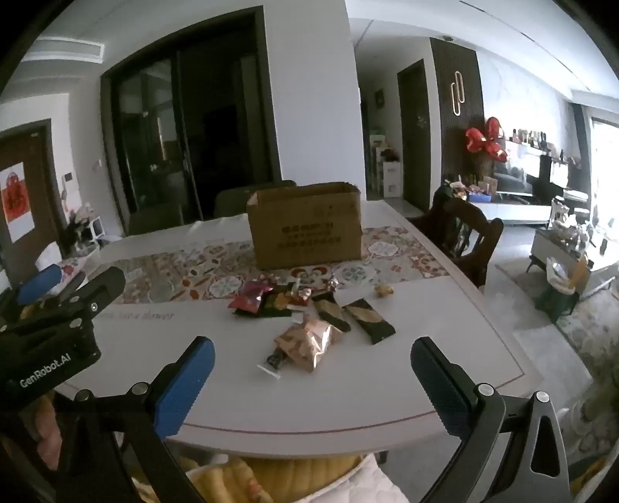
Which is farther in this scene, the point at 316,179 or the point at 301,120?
the point at 316,179

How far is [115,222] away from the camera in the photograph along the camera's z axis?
5.577 ft

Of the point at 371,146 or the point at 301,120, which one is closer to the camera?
the point at 301,120

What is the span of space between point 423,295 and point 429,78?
2917mm

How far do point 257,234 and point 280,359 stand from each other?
27.5 cm

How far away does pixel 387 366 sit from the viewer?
270mm

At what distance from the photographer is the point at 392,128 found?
3517 millimetres

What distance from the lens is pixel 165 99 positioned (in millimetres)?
1400

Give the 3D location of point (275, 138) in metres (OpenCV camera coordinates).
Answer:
(-0.237, -0.783, 1.519)

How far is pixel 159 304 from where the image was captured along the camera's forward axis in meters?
0.448

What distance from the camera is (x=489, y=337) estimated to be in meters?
0.271

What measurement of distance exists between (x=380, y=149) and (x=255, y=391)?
4.170 meters

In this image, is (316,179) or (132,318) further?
(316,179)

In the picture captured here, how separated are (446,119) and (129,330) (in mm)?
3033

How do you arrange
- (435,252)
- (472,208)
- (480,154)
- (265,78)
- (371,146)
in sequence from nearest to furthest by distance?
(435,252) → (472,208) → (265,78) → (480,154) → (371,146)

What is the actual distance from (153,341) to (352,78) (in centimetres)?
178.7

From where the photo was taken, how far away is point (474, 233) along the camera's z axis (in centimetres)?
65.4

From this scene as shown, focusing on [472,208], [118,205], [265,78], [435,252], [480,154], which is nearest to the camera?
[435,252]

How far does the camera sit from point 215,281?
0.508 m

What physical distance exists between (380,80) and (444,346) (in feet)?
15.093

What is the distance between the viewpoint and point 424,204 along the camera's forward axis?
2.944 meters

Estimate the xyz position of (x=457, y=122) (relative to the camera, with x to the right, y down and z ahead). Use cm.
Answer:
(166.0, -149.7, 205.2)

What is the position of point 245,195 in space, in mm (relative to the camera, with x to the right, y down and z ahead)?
(-276, -244, 991)
